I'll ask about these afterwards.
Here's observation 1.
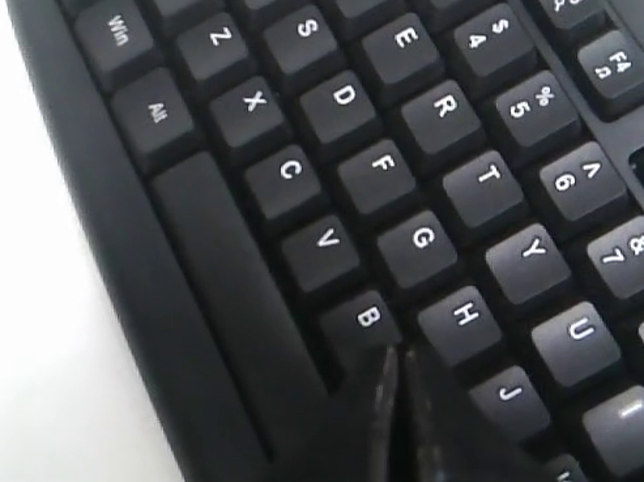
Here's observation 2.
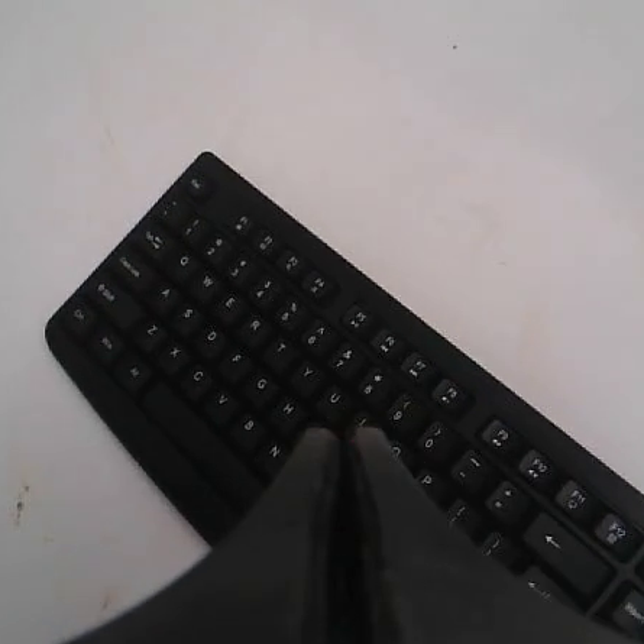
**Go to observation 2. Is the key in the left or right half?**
Right.

